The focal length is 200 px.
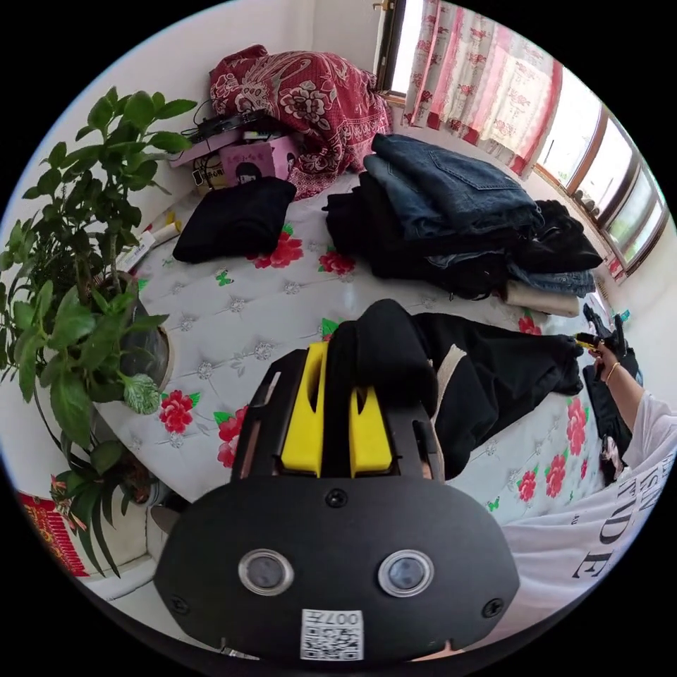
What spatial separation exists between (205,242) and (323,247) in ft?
1.074

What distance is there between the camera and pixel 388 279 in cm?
47.6

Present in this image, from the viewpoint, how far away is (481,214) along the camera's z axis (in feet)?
0.832

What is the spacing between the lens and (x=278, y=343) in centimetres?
38.8

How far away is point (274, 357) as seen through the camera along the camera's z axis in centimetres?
37.6

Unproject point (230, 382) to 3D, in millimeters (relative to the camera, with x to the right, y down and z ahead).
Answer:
(-211, 75, 349)

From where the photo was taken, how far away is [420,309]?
0.450 meters

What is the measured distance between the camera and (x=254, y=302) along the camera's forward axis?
16.55 inches

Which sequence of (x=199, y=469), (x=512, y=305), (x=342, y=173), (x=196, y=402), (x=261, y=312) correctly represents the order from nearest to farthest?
(x=199, y=469), (x=196, y=402), (x=261, y=312), (x=512, y=305), (x=342, y=173)

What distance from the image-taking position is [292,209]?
575 millimetres

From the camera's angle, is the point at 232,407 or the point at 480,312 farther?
the point at 480,312

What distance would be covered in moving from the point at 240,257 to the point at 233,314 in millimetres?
188

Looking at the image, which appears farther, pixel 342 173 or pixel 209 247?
pixel 342 173

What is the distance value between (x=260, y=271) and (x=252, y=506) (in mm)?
504

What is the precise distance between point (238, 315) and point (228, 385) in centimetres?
15.5

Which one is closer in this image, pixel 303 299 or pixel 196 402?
pixel 196 402

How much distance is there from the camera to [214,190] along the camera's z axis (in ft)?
1.642

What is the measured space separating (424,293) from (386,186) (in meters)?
0.272

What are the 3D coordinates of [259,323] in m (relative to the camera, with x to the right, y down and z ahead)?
(-0.169, -0.044, 0.401)

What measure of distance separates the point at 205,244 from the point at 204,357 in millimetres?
311

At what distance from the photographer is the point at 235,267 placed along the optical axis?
0.457m

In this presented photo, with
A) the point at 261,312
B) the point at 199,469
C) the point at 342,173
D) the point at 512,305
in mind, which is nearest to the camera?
the point at 199,469

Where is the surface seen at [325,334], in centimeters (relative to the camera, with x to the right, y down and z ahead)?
(-2.8, -1.9, 40.0)
